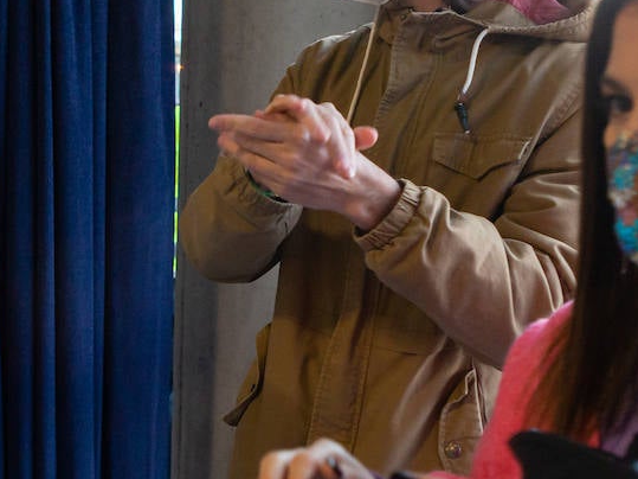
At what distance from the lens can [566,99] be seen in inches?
52.7

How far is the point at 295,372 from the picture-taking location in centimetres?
140

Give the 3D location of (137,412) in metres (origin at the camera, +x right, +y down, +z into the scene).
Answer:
(-0.38, 0.37, 2.19)

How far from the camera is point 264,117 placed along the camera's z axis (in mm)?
1193

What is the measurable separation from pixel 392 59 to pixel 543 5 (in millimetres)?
193

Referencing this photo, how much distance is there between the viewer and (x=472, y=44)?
54.7 inches

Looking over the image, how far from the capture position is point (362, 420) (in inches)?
53.0

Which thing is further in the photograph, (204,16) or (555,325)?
(204,16)

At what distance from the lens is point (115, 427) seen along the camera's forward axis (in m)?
2.18

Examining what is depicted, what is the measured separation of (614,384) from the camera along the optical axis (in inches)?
33.0

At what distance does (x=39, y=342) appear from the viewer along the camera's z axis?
205 centimetres

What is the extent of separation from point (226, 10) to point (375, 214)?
118cm

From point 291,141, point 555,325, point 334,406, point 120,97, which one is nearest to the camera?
point 555,325

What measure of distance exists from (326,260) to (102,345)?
2.90ft

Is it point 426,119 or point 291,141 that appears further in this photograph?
point 426,119

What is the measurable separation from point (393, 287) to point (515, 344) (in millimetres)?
271

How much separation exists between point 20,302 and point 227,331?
491 mm

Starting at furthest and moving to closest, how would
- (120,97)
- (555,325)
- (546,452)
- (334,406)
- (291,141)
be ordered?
1. (120,97)
2. (334,406)
3. (291,141)
4. (555,325)
5. (546,452)

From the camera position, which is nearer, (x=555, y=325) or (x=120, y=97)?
(x=555, y=325)

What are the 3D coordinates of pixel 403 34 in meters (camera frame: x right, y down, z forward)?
(0.10, -0.27, 1.42)

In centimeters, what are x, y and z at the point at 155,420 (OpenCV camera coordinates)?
(-35, 39, 222)

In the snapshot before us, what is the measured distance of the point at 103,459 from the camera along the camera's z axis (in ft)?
7.19

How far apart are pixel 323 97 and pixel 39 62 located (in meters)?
0.78
